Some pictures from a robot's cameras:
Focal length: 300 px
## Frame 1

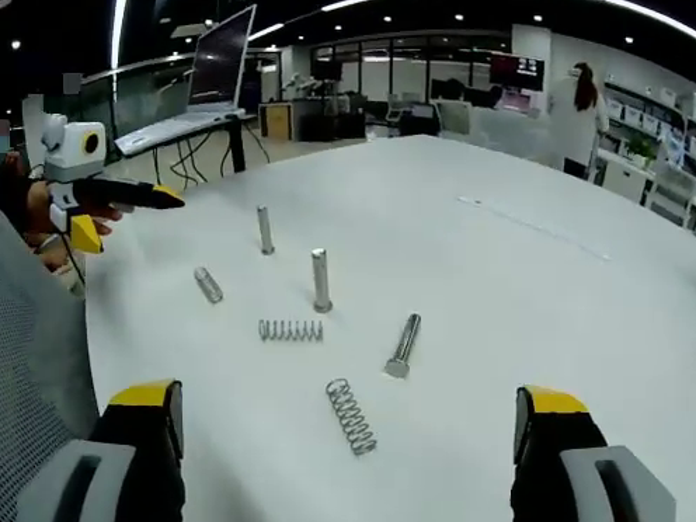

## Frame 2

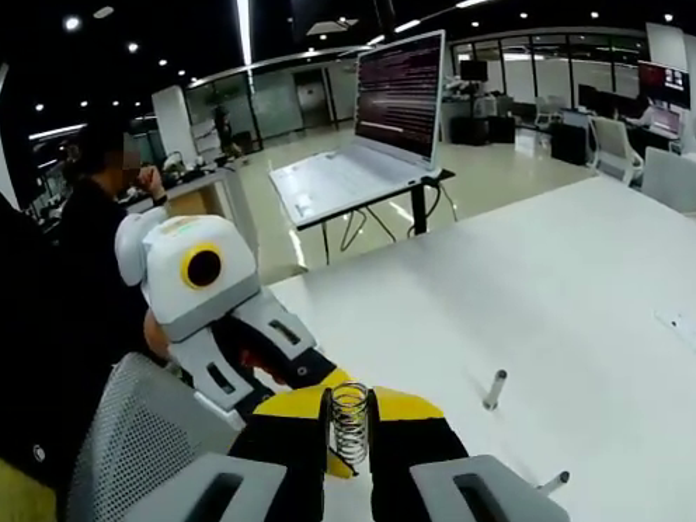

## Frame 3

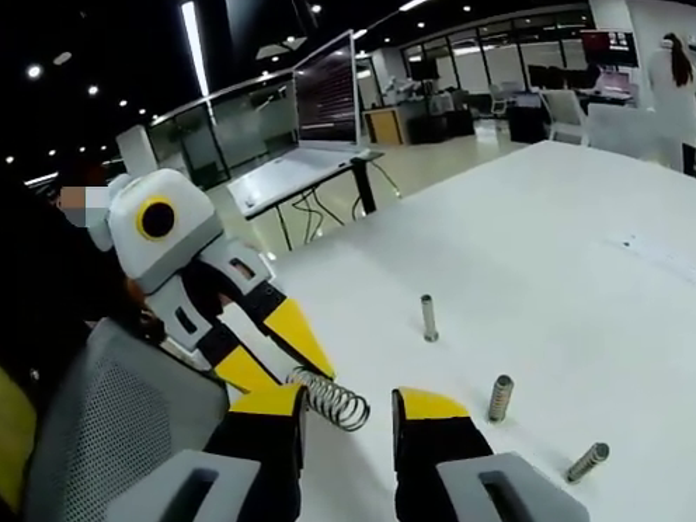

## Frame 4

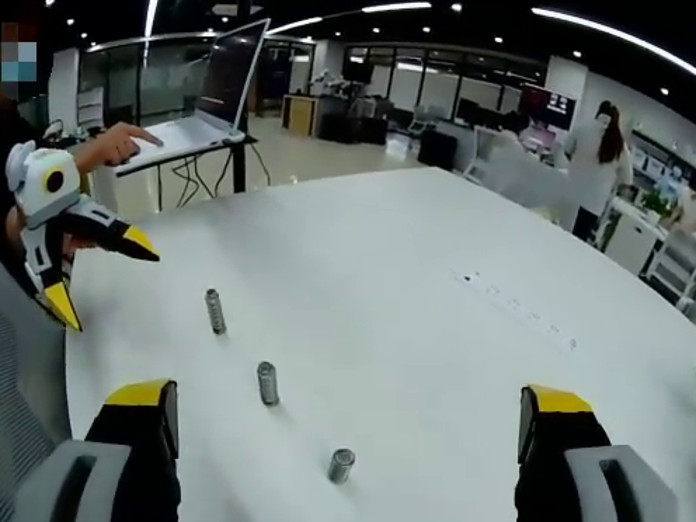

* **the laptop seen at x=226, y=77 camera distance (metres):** 0.53
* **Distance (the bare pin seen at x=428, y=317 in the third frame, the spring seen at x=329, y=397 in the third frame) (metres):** 0.19
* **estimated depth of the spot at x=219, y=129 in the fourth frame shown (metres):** 0.55
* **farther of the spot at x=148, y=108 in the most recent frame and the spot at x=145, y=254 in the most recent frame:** spot at x=148, y=108 in the most recent frame
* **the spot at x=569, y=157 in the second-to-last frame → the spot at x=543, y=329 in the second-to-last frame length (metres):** 0.73
